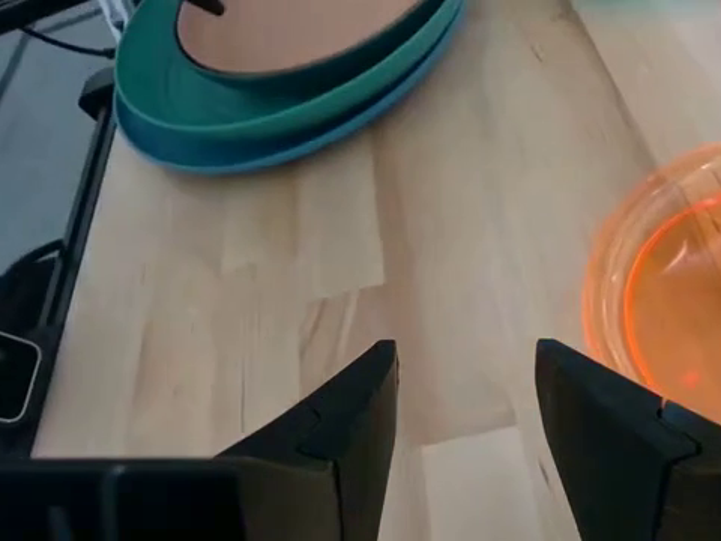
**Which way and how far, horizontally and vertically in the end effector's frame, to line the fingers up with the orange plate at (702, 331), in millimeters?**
You'd move 95 millimeters right and 31 millimeters down.

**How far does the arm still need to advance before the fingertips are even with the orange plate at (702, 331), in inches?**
Roughly 3 inches ahead of the tips.

